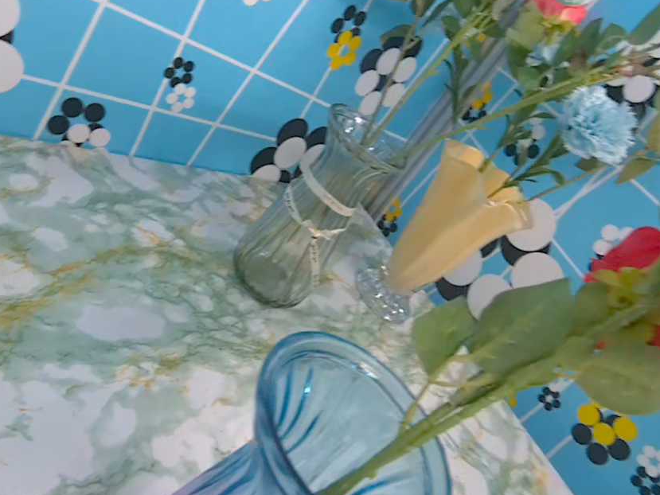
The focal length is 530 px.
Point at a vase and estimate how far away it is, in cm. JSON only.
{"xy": [300, 234], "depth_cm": 58.5}
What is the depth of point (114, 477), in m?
0.393
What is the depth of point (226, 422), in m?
0.487
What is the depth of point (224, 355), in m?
0.542
